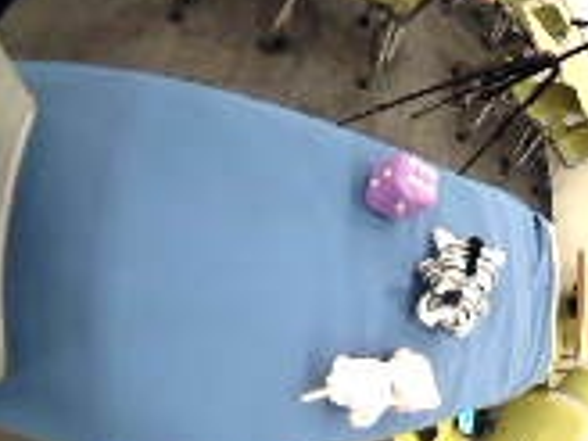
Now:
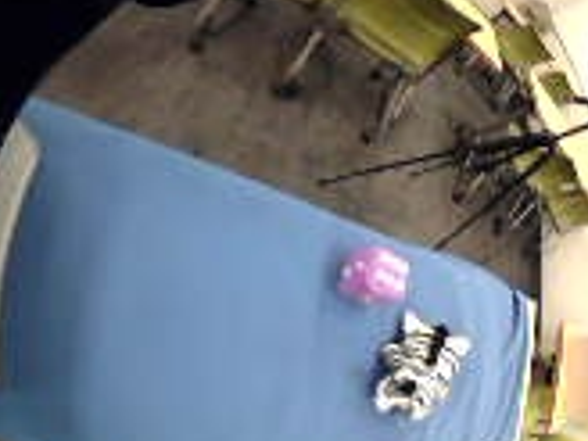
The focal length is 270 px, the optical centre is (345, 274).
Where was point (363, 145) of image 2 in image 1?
[360, 89]
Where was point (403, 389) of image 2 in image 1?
[446, 300]
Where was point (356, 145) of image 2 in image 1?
[353, 90]
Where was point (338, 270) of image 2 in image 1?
[365, 183]
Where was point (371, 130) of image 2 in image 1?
[366, 74]
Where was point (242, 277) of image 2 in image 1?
[266, 196]
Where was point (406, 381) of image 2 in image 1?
[449, 293]
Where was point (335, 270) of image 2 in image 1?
[361, 183]
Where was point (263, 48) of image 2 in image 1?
[244, 7]
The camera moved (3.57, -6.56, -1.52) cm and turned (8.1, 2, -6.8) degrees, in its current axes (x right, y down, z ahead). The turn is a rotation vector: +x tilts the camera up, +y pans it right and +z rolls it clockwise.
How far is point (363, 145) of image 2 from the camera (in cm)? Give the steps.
In image 1: (360, 89)
Lens distortion: too large to triangulate
Depth by eye ≈ 137.9 cm
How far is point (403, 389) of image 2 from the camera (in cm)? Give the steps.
In image 1: (446, 300)
Lens distortion: too large to triangulate
Depth by eye ≈ 39.9 cm
